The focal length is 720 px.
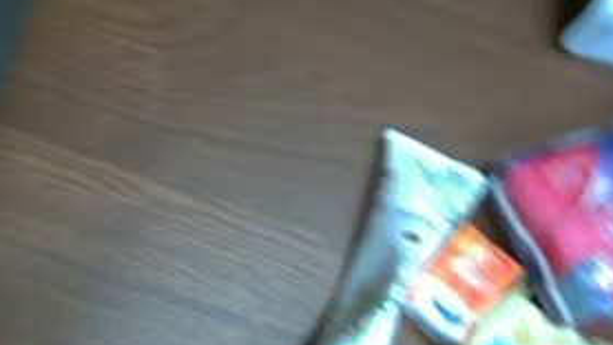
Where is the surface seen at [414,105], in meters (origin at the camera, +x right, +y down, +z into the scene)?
(0.079, -0.050, 0.575)

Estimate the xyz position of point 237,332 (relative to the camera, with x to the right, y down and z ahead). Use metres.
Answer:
(-0.047, 0.110, 0.487)

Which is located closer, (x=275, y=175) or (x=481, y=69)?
(x=275, y=175)

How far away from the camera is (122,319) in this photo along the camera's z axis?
0.466m

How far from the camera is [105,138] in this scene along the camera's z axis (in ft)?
1.628

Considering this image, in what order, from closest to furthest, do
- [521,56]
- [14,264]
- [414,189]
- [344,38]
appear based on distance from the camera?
1. [14,264]
2. [414,189]
3. [344,38]
4. [521,56]

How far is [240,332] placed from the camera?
1.601ft

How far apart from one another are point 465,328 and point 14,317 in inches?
11.96

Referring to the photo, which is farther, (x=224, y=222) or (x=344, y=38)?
(x=344, y=38)

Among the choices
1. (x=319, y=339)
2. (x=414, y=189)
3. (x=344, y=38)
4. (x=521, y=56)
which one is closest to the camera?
(x=319, y=339)

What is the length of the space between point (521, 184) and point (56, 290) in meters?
0.323

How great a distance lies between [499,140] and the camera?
588mm

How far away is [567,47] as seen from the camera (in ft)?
2.033

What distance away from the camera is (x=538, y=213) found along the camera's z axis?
515 mm

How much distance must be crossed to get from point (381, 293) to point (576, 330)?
0.177 m

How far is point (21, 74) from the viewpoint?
49.0cm

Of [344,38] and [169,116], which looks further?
[344,38]

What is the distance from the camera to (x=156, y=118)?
51.1 cm

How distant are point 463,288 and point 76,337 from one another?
0.871 feet

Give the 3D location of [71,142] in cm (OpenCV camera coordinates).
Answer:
(-16.4, -2.1, 48.8)

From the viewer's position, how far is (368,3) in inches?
23.14

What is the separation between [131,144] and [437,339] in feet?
0.829

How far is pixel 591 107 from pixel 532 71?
55 mm
